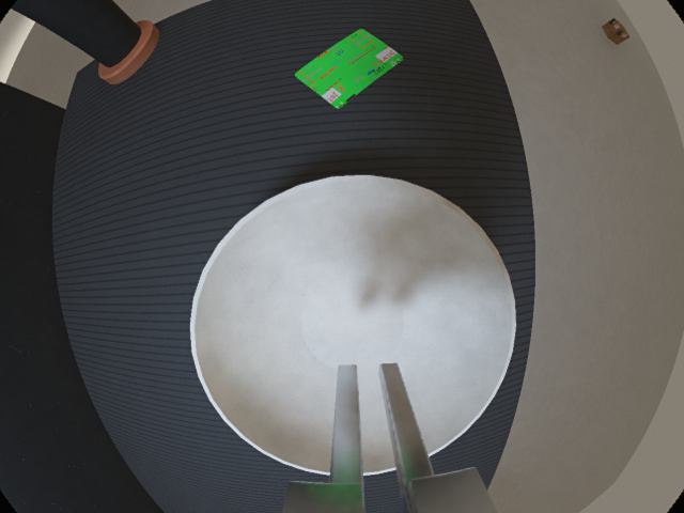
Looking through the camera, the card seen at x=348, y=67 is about 7.1in away.
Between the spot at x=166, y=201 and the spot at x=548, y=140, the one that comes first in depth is the spot at x=166, y=201.
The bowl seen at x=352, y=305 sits 7.6in from the camera.
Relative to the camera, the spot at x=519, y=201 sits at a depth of 7.6in.
